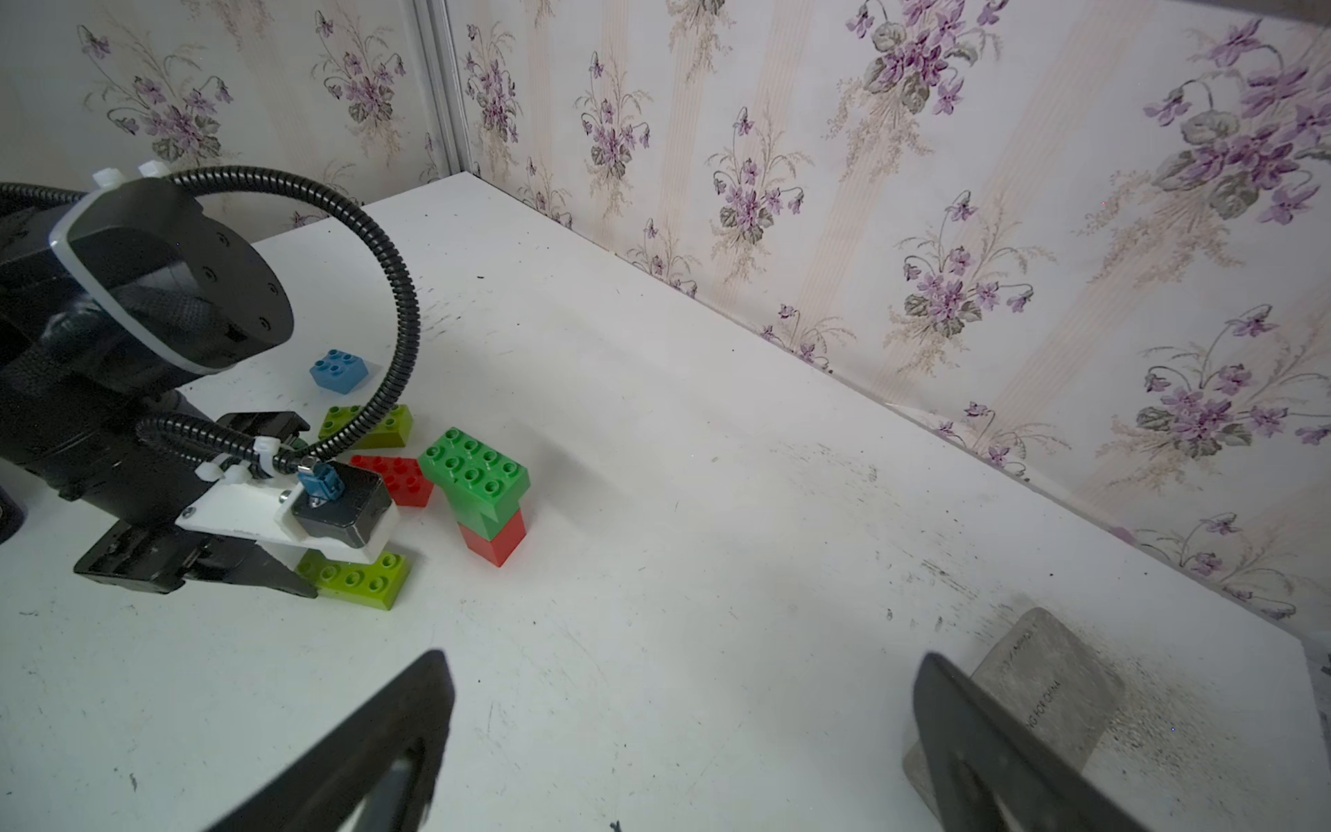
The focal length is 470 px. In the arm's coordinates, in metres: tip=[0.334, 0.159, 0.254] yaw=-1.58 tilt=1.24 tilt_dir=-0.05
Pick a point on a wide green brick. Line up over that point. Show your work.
Wide green brick: pixel (367, 584)
Spot straight below the gripper: (623, 824)
Gap right in the image: about -0.186 m
Gap up in the image: about 0.113 m
Image right, in the arm's axes = (cos(yaw), sin(yaw)) = (cos(-1.58), sin(-1.58)) = (-0.009, -1.000)
Image up, in the arm's axes = (-sin(yaw), cos(yaw)) = (1.000, -0.009)
Move = gap right * image right + gap up * image up = -0.186 * (-0.009, -1.000) + 0.113 * (1.000, -0.009) = (0.115, 0.185) m
Target = tip + move = (0.334, 0.159) + (0.115, 0.185) = (0.449, 0.344) m
Distance to move = sqrt(0.115^2 + 0.185^2) = 0.218 m
Lined up already (within 0.02 m)? 0.218 >= 0.02, so no
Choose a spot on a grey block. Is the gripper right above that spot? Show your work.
Grey block: pixel (1042, 671)
Spot straight below the gripper: (623, 824)
Gap right in the image: about 0.280 m
Gap up in the image: about 0.079 m
Image right, in the arm's axes = (cos(yaw), sin(yaw)) = (cos(-1.58), sin(-1.58)) = (-0.009, -1.000)
Image up, in the arm's axes = (-sin(yaw), cos(yaw)) = (1.000, -0.009)
Move = gap right * image right + gap up * image up = 0.280 * (-0.009, -1.000) + 0.079 * (1.000, -0.009) = (0.076, -0.281) m
Target = tip + move = (0.334, 0.159) + (0.076, -0.281) = (0.410, -0.122) m
Distance to move = sqrt(0.076^2 + (-0.281)^2) = 0.291 m
Lined up (within 0.02 m)? 0.291 >= 0.02, so no
